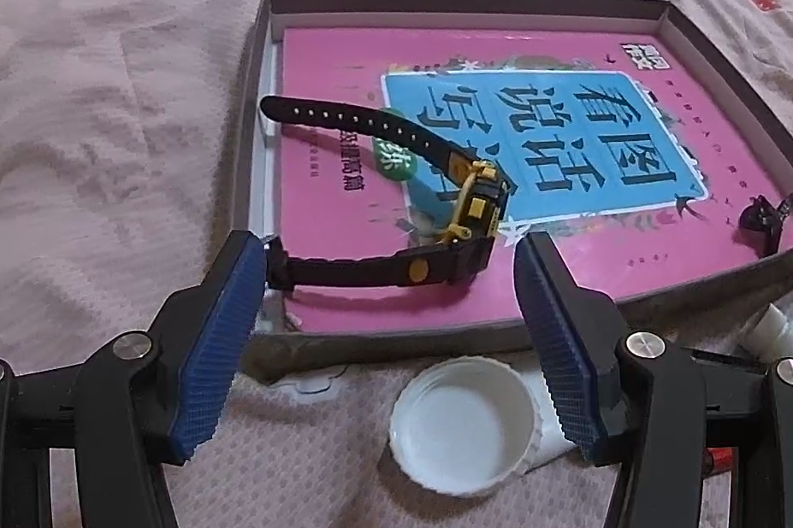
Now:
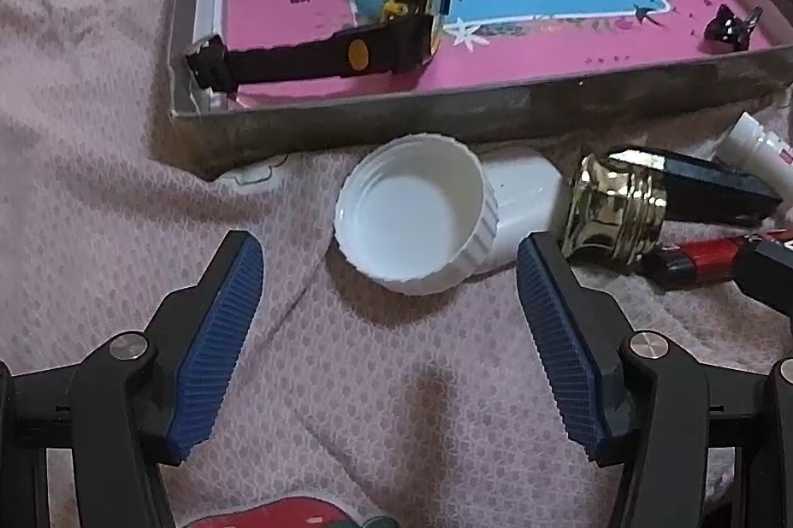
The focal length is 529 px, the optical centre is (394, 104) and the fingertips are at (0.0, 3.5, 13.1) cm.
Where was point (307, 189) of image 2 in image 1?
[365, 400]
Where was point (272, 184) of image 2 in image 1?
[331, 394]
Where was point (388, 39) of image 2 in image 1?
[449, 258]
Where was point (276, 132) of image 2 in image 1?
[338, 349]
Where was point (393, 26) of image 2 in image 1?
[456, 249]
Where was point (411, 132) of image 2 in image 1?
[466, 353]
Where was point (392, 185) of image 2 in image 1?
[445, 395]
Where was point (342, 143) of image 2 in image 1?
[399, 357]
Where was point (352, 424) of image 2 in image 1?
out of view
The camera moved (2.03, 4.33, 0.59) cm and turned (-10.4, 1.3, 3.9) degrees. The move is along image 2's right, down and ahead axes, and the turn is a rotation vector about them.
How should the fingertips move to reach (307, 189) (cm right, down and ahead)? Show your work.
In image 1: (365, 400)
Lens distortion: too large to triangulate
Estimated depth ~ 16.9 cm
Right of the camera = (x - centre x) * depth / focal length = (307 - 394) * 16.9 / 529 = -2.8 cm
Down from the camera = (y - centre y) * depth / focal length = (189 - 104) * 16.9 / 529 = 2.7 cm
From the fingertips = (right, down, depth) - fingertips = (-2.8, 2.7, 16.9) - (0.0, 3.5, 13.1) = (-2.8, -0.8, 3.8) cm
Between the fingers? no
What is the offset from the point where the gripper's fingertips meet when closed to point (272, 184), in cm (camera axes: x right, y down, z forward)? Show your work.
In image 1: (331, 394)
Lens distortion: too large to triangulate
Estimated depth ~ 16.8 cm
Right of the camera = (x - centre x) * depth / focal length = (272 - 394) * 16.8 / 529 = -3.9 cm
Down from the camera = (y - centre y) * depth / focal length = (184 - 104) * 16.8 / 529 = 2.5 cm
From the fingertips = (right, down, depth) - fingertips = (-3.9, 2.5, 16.8) - (0.0, 3.5, 13.1) = (-3.9, -1.0, 3.7) cm
Between the fingers? no
